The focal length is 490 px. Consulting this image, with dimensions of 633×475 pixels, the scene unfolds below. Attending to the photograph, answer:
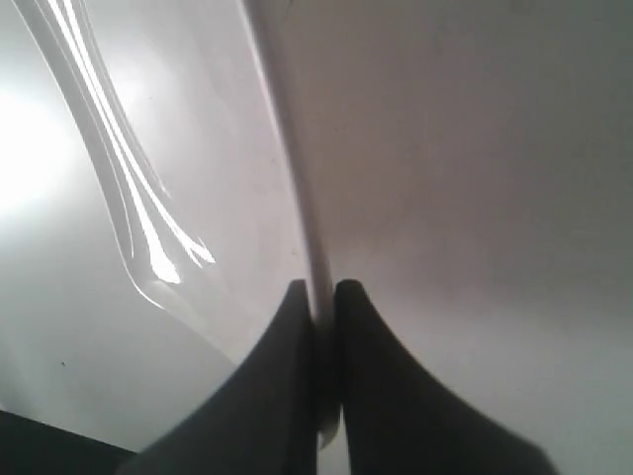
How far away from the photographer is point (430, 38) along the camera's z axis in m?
0.182

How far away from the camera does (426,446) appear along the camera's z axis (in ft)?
0.214

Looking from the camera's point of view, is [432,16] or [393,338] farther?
[432,16]

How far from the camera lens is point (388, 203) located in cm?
20.6

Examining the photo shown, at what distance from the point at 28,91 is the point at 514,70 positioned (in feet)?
0.936

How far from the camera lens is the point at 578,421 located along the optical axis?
0.615 feet

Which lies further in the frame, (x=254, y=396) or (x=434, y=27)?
(x=434, y=27)

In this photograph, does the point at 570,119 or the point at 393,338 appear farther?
the point at 570,119

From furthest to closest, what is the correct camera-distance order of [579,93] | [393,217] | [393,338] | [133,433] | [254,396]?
[133,433]
[393,217]
[579,93]
[393,338]
[254,396]

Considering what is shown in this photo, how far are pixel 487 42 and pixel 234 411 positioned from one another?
0.500 feet

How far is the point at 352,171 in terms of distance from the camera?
8.28 inches

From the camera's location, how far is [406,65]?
189 millimetres

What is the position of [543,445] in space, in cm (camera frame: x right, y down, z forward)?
(9.1, 9.1, 19.6)

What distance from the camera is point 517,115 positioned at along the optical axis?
0.173 meters

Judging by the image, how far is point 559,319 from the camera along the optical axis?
183 millimetres

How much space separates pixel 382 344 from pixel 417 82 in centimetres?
12.1

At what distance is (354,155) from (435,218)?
0.141 feet

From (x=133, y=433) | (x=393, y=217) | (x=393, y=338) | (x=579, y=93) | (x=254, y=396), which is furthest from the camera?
(x=133, y=433)

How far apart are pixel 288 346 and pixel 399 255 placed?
0.389 ft

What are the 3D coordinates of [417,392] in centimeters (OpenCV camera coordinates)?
(1.7, 2.9, 8.1)

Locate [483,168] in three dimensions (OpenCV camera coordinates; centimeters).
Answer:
(6.3, -1.8, 18.3)

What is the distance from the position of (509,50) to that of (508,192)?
0.163 feet

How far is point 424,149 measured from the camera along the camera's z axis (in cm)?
19.3
